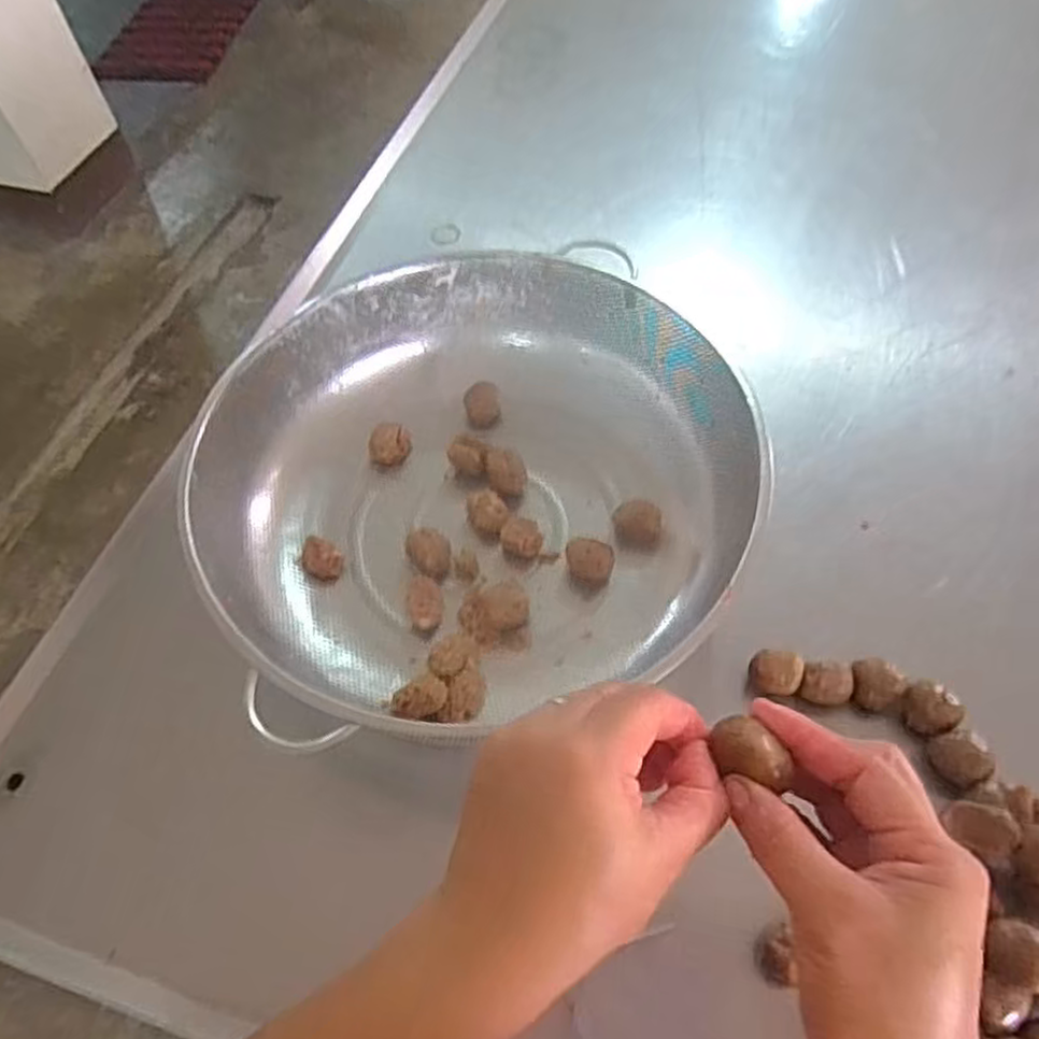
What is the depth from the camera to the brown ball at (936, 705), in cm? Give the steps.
Edges: (900, 709), (965, 709)
Physical span across the view ≈ 4.4 cm
Span in pixels = 965 − 900 = 65 px
Focal length ≈ 790 px
Distance from the camera = focal length × physical span / span in pixels = 790 × 4.4 / 65 = 53.5 cm
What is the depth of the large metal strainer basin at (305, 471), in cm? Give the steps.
Edges: (178, 497), (771, 497)
Physical span across the view ≈ 45.4 cm
Span in pixels = 771 − 178 = 593 px
Distance from the camera = focal length × physical span / span in pixels = 790 × 45.4 / 593 = 60.5 cm
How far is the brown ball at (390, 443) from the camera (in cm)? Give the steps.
Edges: (390, 422), (390, 469)
Physical span across the view ≈ 4.0 cm
Span in pixels = 469 − 422 = 47 px
Distance from the camera = focal length × physical span / span in pixels = 790 × 4.0 / 47 = 67.2 cm
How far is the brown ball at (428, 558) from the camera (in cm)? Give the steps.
Edges: (436, 529), (436, 582)
Physical span across the view ≈ 4.1 cm
Span in pixels = 582 − 529 = 53 px
Distance from the camera = focal length × physical span / span in pixels = 790 × 4.1 / 53 = 61.1 cm
